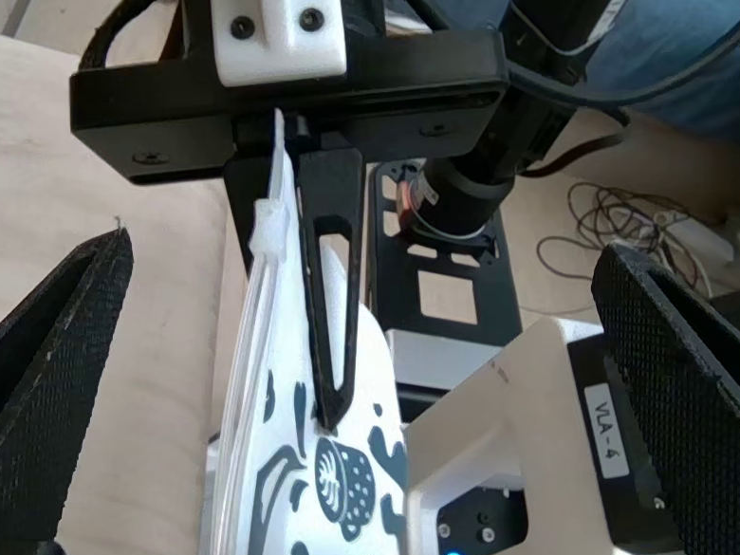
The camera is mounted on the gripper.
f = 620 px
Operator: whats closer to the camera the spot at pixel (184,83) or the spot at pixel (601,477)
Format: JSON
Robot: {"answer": "spot at pixel (184,83)"}
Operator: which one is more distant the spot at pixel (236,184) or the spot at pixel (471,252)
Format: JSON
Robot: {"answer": "spot at pixel (471,252)"}
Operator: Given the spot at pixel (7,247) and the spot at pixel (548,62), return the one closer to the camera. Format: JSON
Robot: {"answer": "spot at pixel (7,247)"}
